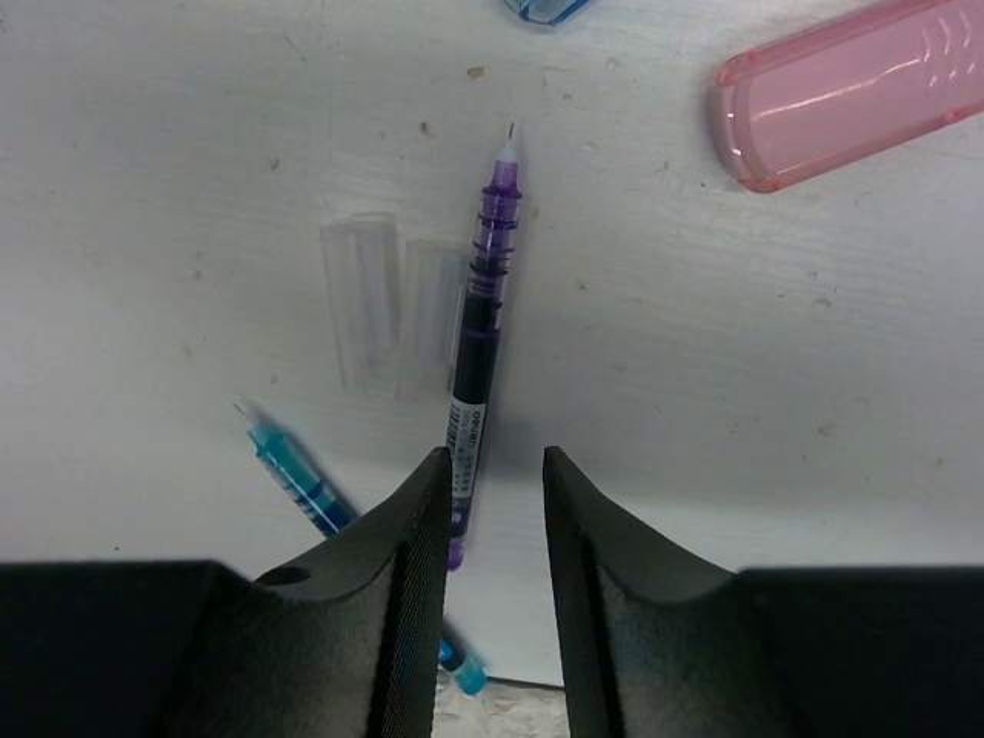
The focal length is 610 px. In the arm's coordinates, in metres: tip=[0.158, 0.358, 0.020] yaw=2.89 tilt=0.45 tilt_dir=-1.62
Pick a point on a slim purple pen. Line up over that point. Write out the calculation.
Slim purple pen: pixel (482, 332)
Spot straight below the gripper: (504, 423)
Error right in the image ≈ -0.004 m
Error up in the image ≈ 0.029 m
Image right, in the arm's axes = (cos(yaw), sin(yaw)) = (cos(2.89), sin(2.89)) = (-0.969, 0.249)
Image up, in the arm's axes = (-sin(yaw), cos(yaw)) = (-0.249, -0.969)
Move = error right × image right + error up × image up = -0.004 × (-0.969, 0.249) + 0.029 × (-0.249, -0.969) = (-0.003, -0.029) m
New position = tip + move = (0.158, 0.358) + (-0.003, -0.029) = (0.155, 0.329) m
Distance to move = √((-0.003)² + (-0.029)²) = 0.029 m
Lined up before moving (within 0.02 m)? 0.029 ≥ 0.02, so no
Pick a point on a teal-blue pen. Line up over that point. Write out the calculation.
Teal-blue pen: pixel (302, 469)
Spot straight below the gripper: (504, 423)
Error right in the image ≈ -0.056 m
Error up in the image ≈ -0.015 m
Image right, in the arm's axes = (cos(yaw), sin(yaw)) = (cos(2.89), sin(2.89)) = (-0.969, 0.249)
Image up, in the arm's axes = (-sin(yaw), cos(yaw)) = (-0.249, -0.969)
Move = error right × image right + error up × image up = -0.056 × (-0.969, 0.249) + (-0.015) × (-0.249, -0.969) = (0.058, 0.001) m
New position = tip + move = (0.158, 0.358) + (0.058, 0.001) = (0.216, 0.359) m
Distance to move = √(0.058² + 0.001²) = 0.058 m
Lined up before moving (within 0.02 m)? 0.058 ≥ 0.02, so no
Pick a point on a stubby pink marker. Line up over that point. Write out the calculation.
Stubby pink marker: pixel (861, 86)
Spot straight below the gripper: (504, 423)
Error right in the image ≈ 0.068 m
Error up in the image ≈ 0.081 m
Image right, in the arm's axes = (cos(yaw), sin(yaw)) = (cos(2.89), sin(2.89)) = (-0.969, 0.249)
Image up, in the arm's axes = (-sin(yaw), cos(yaw)) = (-0.249, -0.969)
Move = error right × image right + error up × image up = 0.068 × (-0.969, 0.249) + 0.081 × (-0.249, -0.969) = (-0.086, -0.062) m
New position = tip + move = (0.158, 0.358) + (-0.086, -0.062) = (0.072, 0.296) m
Distance to move = √((-0.086)² + (-0.062)²) = 0.106 m
Lined up before moving (within 0.02 m)? 0.106 ≥ 0.02, so no
